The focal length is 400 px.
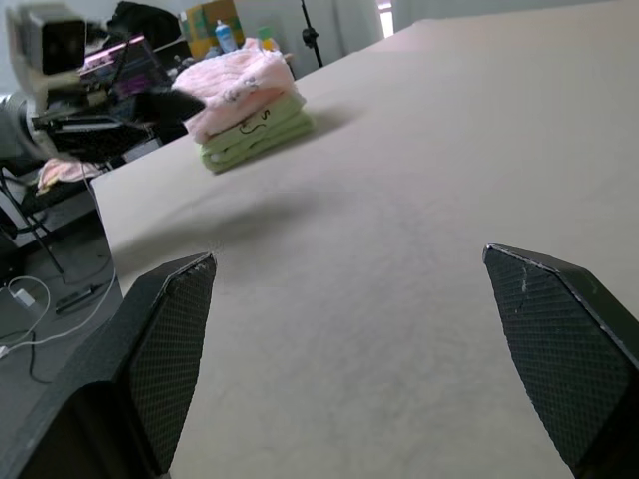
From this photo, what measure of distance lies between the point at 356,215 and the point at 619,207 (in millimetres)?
167

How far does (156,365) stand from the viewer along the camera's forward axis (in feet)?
0.217

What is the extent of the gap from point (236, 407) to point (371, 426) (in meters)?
0.074

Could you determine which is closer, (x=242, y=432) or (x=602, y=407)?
(x=602, y=407)

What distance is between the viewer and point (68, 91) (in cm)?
33.9

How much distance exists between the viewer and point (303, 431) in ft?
0.597

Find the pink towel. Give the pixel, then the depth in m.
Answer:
(237, 82), 0.468 m

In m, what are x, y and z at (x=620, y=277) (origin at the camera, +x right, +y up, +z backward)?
(0.147, -0.020, -0.190)

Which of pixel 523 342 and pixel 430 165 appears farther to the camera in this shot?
pixel 430 165

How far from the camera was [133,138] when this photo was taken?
32.8cm

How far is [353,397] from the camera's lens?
0.609 ft

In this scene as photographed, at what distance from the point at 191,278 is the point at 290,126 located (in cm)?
45.0

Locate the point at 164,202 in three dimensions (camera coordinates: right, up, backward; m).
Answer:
(-0.183, 0.042, -0.476)

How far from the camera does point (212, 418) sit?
0.670ft

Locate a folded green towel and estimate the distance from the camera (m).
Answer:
(257,135), 0.495 m

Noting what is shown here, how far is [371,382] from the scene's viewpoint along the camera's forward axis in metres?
0.188

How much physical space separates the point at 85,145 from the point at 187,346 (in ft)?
1.049

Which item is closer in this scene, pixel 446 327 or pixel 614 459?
pixel 614 459

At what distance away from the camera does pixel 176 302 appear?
0.075m
